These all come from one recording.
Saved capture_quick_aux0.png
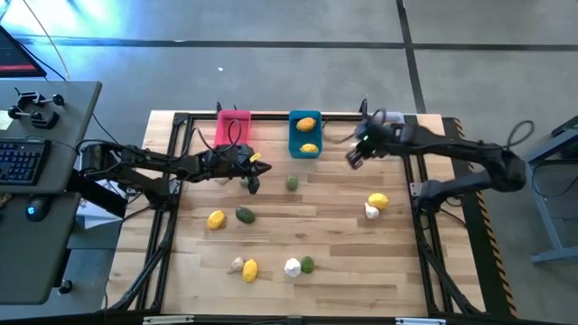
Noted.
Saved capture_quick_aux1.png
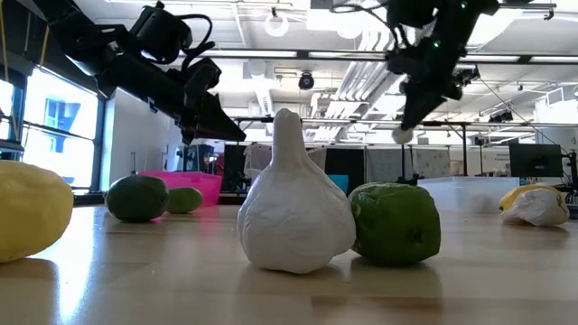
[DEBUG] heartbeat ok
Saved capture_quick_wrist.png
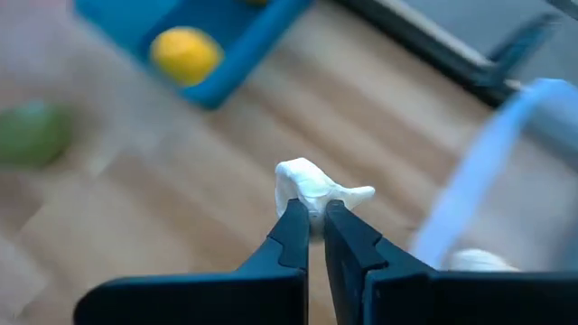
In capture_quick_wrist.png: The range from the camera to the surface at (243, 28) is 0.291 meters.
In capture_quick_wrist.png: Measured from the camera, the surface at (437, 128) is 0.280 meters away.
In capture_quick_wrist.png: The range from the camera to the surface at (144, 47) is 0.282 meters.
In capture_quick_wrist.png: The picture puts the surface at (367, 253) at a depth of 0.065 meters.
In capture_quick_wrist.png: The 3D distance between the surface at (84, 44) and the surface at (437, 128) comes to 0.354 meters.
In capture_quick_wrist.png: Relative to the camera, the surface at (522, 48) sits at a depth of 0.260 meters.
